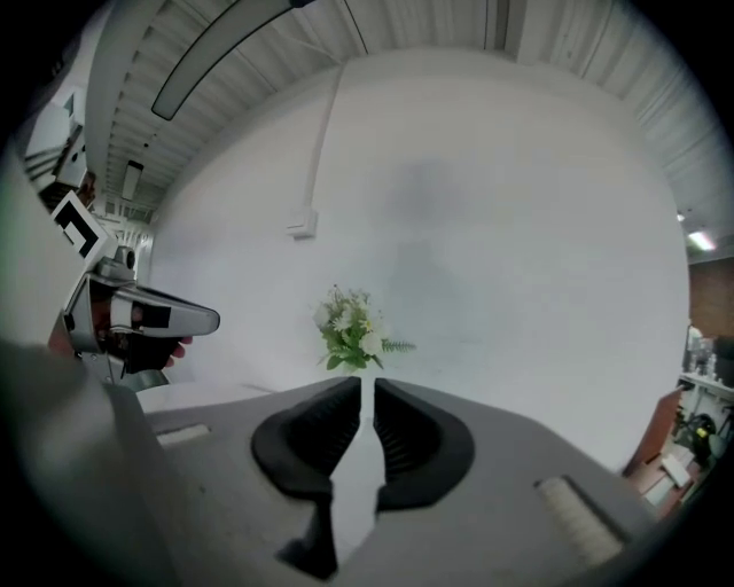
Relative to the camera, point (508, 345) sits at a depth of 35 cm.
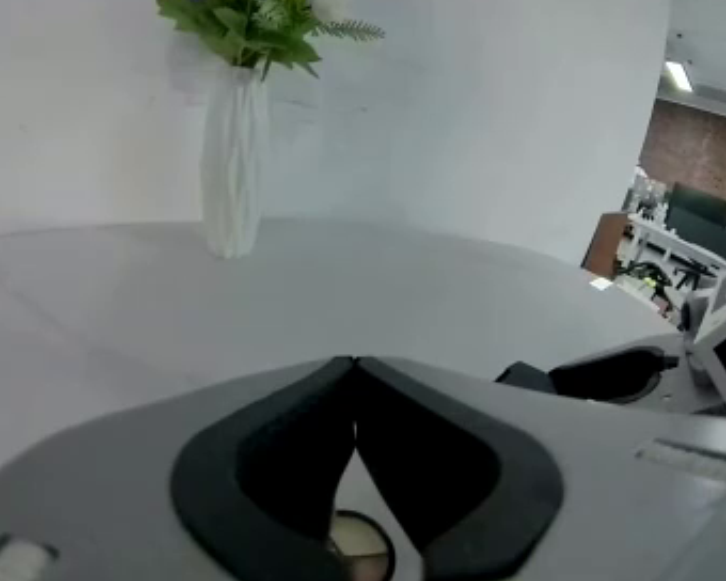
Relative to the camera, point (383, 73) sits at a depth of 40 cm.
